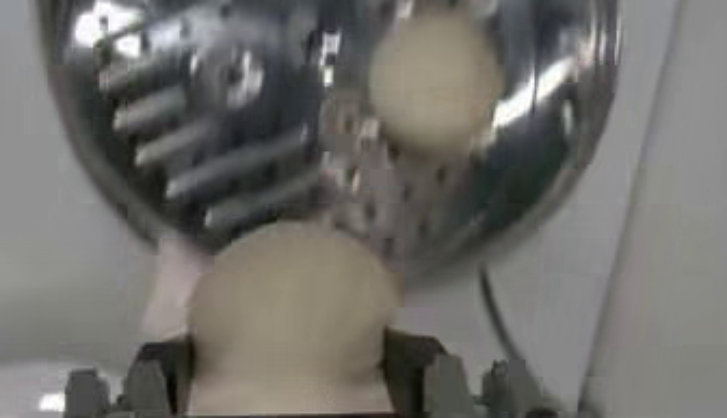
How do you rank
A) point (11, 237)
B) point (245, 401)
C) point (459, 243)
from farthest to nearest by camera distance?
point (11, 237)
point (459, 243)
point (245, 401)

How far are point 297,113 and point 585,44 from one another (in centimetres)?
15.6

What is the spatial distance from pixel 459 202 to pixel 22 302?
1.031 feet

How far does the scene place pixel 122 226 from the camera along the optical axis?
1.671 ft

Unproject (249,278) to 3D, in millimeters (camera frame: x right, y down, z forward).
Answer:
(-38, 23, 232)

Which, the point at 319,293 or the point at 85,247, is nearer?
the point at 319,293

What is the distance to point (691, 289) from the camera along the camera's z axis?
1.845 feet

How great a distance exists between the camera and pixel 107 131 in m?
0.374

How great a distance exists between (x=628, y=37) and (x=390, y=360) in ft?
1.700

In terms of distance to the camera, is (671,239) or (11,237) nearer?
(11,237)

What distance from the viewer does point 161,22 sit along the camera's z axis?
1.285 ft

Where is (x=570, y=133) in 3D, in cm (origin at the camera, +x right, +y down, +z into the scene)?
(10.1, -3.8, 37.1)

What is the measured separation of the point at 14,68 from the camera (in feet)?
1.637

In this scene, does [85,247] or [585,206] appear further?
[585,206]

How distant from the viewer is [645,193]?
0.634 metres

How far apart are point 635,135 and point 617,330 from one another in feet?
0.550

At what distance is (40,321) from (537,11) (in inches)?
15.18

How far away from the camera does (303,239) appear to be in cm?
24.2

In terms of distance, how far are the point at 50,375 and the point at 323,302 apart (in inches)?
12.33

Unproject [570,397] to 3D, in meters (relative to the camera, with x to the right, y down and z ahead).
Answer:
(0.164, 0.151, 0.600)

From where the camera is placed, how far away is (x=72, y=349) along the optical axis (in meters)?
0.490

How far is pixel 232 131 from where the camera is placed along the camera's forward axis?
1.293 feet

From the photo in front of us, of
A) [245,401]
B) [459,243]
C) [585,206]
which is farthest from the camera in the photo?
[585,206]
